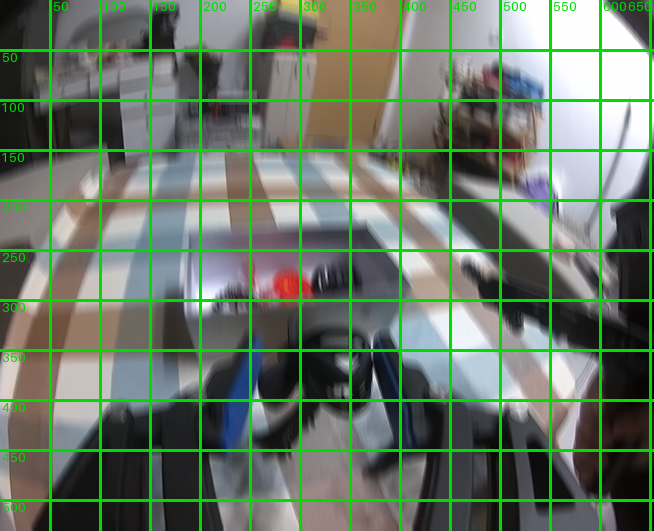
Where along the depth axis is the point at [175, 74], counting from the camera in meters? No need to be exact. 1.22
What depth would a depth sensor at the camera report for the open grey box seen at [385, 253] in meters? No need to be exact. 0.26
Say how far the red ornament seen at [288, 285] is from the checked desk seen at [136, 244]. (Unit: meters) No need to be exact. 0.21
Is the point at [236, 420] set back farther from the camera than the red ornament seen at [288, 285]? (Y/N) N
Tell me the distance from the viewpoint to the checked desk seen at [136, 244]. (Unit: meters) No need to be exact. 0.29
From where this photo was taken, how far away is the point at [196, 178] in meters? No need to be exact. 0.45
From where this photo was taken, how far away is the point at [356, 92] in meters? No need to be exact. 2.06
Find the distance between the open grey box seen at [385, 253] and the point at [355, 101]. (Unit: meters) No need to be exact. 2.35
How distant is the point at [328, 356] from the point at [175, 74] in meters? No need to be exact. 1.87
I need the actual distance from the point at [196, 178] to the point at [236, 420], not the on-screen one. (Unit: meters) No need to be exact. 0.47
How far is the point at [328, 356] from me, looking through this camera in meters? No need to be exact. 0.11
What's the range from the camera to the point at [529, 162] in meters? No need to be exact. 1.21
